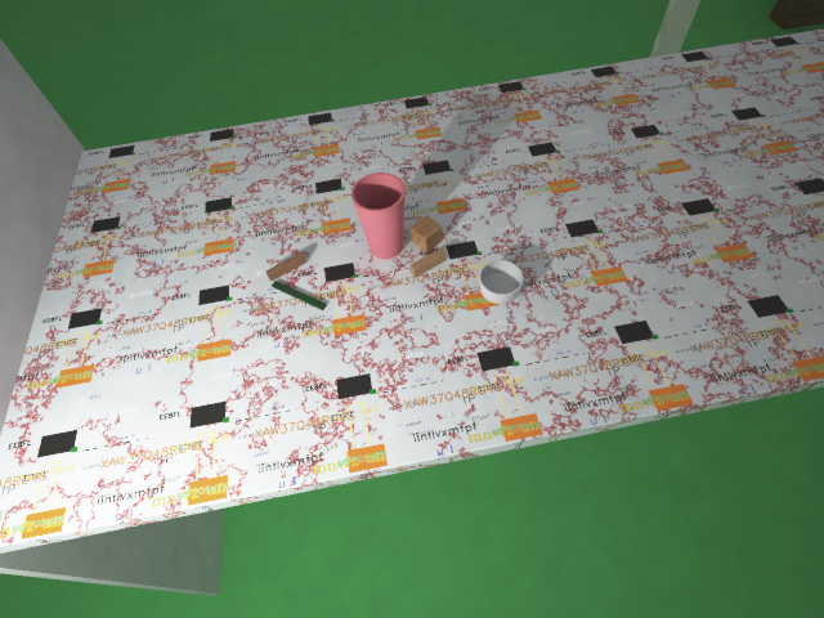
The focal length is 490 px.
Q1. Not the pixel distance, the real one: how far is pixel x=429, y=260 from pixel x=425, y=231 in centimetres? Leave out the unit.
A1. 4.5

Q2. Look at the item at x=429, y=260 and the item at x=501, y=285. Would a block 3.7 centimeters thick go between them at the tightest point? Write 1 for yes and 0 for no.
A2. 1

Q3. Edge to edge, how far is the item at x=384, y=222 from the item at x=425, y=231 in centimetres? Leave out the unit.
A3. 1.0

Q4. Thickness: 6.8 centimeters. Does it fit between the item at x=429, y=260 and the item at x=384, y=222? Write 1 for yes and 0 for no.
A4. 0

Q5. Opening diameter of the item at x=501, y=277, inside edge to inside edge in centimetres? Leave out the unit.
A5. 5.4

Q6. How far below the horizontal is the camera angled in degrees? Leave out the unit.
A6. 57

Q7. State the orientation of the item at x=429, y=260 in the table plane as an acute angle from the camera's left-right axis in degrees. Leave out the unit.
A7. 33

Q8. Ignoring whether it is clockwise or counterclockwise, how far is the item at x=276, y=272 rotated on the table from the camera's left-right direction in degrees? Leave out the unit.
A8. 34

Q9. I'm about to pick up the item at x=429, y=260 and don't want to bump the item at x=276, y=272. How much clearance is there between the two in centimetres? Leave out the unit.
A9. 15.3

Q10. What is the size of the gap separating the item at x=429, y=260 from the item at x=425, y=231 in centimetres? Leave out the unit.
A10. 1.5

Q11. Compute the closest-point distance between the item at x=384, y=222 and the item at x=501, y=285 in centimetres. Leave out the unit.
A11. 12.1

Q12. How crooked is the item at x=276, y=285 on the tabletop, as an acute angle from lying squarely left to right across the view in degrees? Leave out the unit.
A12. 29

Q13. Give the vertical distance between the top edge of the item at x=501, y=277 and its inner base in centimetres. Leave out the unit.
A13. 2.3

